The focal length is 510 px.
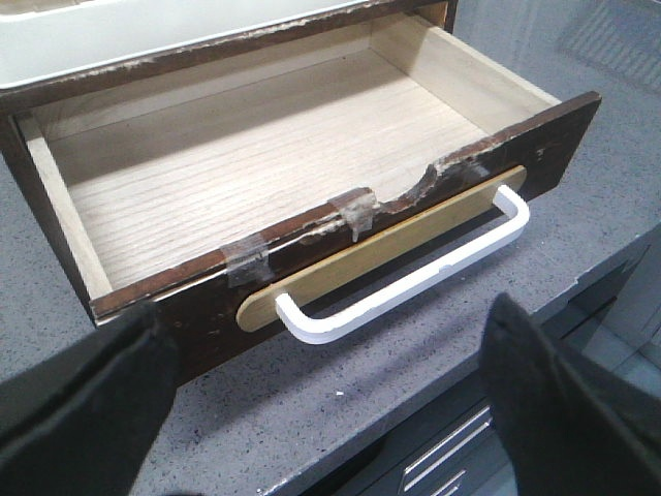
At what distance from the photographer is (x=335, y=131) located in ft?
1.313

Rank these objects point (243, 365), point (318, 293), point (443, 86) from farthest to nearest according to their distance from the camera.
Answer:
1. point (443, 86)
2. point (243, 365)
3. point (318, 293)

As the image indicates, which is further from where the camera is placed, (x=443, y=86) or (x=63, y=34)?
(x=443, y=86)

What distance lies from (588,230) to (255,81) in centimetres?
34.3

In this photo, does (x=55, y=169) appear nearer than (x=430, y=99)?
Yes

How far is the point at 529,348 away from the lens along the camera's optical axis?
3.53 inches

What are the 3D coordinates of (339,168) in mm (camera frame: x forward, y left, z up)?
(367, -6, 41)

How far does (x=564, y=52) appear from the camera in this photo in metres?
0.755

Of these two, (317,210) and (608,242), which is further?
(608,242)

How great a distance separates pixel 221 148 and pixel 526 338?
12.73 inches

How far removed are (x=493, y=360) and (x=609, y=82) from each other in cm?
71.5

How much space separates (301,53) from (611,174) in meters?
0.359

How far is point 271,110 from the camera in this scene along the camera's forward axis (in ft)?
1.370

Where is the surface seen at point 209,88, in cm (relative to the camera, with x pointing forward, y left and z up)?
(42.2, 10.1, 11.3)

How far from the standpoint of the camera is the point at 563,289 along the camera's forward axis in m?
0.441

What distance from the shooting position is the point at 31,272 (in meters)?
0.454

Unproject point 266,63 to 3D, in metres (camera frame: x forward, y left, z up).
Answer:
(0.438, 0.055, 0.139)

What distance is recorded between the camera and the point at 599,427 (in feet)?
0.235

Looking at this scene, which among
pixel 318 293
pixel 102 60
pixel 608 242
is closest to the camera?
pixel 318 293

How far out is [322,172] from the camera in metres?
0.365

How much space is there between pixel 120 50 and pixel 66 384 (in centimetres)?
26.5

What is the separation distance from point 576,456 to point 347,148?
32.3cm

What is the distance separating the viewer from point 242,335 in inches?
10.22
